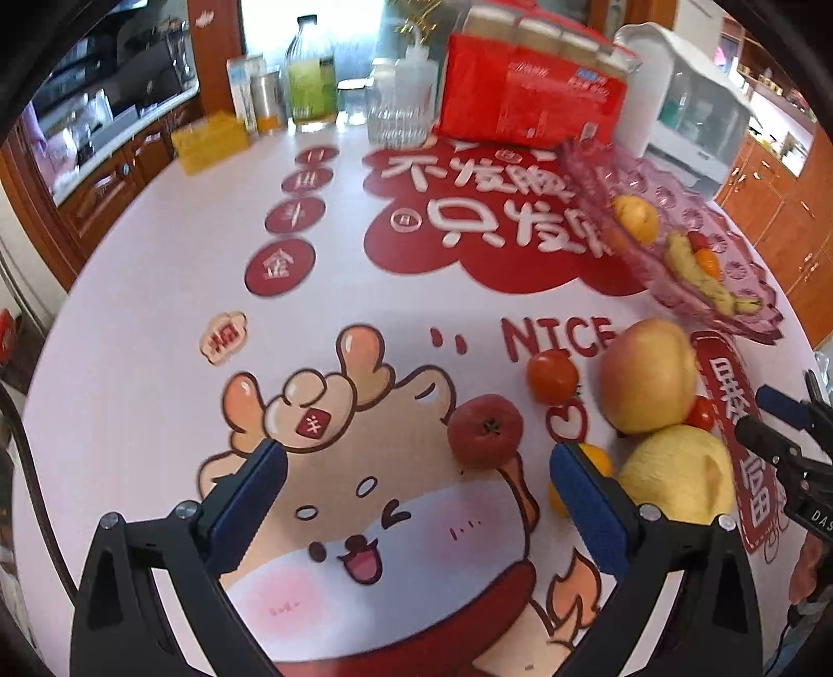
[request] Rotate the picture 90 degrees anticlockwise: which edge, top or bottom, is the tomato seen at column 551, row 370 now closer to?
[reply] Top
[request] If the rule is 'grab the red package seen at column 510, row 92 unless it is farther from the camera than the small red fruit seen at column 484, row 431', should the red package be grabbed?
[reply] No
[request] To bring the camera into contact with one of the small red fruit seen at column 484, row 431 or the red package, which needs more travel?
[reply] The red package
